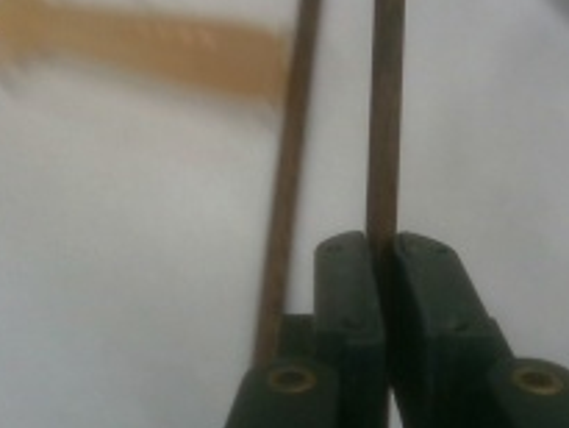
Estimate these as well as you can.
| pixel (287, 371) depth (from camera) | 7.0 cm |
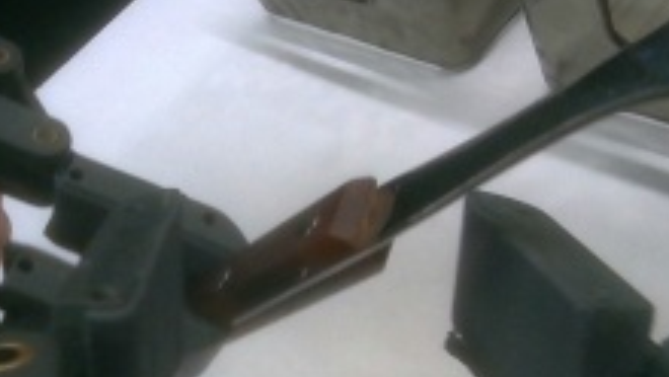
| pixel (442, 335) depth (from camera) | 21.0 cm |
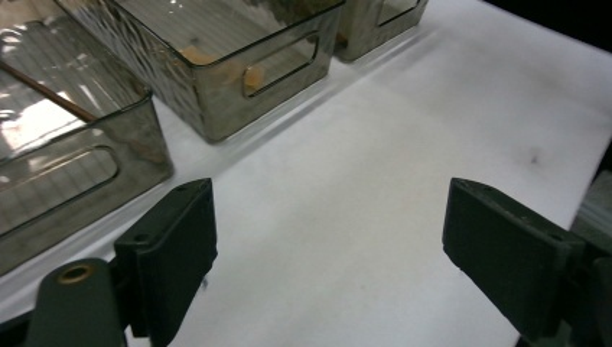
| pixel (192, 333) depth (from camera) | 17.8 cm |
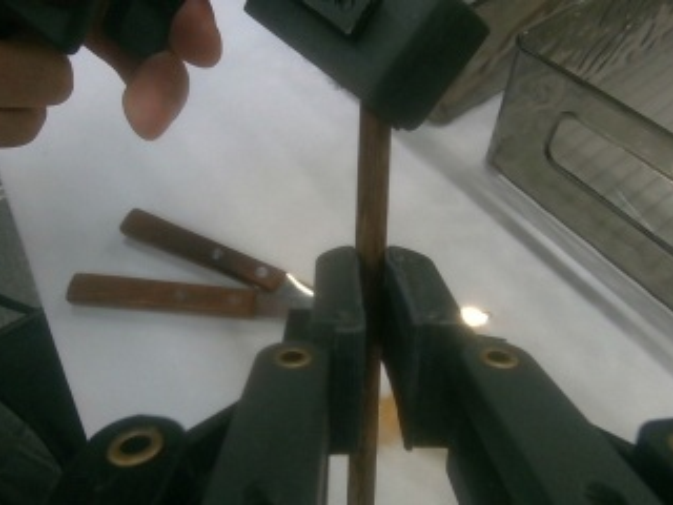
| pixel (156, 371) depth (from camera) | 21.0 cm |
